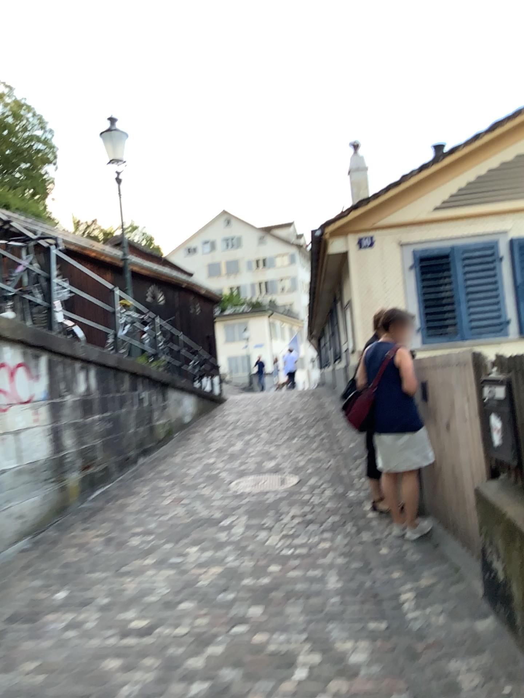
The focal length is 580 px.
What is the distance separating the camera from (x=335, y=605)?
3068 millimetres

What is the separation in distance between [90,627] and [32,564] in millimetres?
1165

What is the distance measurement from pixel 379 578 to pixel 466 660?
94cm

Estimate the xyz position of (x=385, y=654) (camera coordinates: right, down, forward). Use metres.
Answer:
(0.55, 1.38, 2.56)

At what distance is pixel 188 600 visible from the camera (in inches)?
128

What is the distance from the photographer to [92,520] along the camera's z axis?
4.93 meters

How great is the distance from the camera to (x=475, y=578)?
3102 millimetres

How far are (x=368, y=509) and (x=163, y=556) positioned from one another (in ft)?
5.44

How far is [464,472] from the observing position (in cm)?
312

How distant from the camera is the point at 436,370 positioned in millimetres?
3754

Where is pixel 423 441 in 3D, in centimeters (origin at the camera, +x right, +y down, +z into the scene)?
(114, 70, 407)

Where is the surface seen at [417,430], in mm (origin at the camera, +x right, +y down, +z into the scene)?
(1095, 625, 4047)

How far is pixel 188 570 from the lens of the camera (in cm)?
368

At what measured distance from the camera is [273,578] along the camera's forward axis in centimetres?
347

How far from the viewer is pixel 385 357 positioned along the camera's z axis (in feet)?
13.3

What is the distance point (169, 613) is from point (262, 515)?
1.69m
